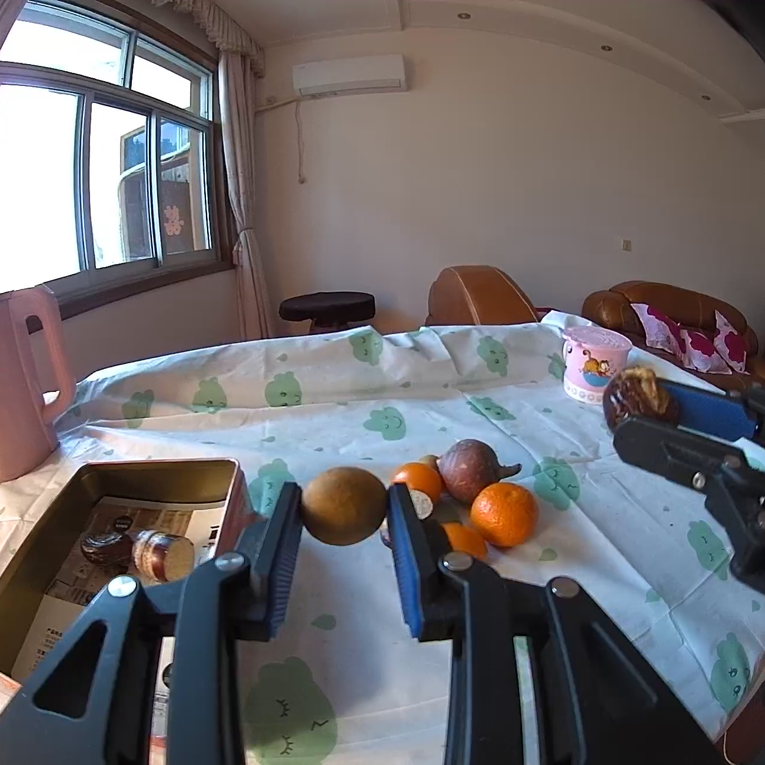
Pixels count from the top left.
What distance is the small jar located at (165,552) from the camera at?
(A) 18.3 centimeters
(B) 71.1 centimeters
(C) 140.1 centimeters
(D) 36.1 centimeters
A
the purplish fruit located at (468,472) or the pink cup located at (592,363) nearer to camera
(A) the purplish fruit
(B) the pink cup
A
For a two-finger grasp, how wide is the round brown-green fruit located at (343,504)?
2.7 centimeters
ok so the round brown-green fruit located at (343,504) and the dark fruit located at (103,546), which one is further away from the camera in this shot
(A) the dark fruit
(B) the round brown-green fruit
A
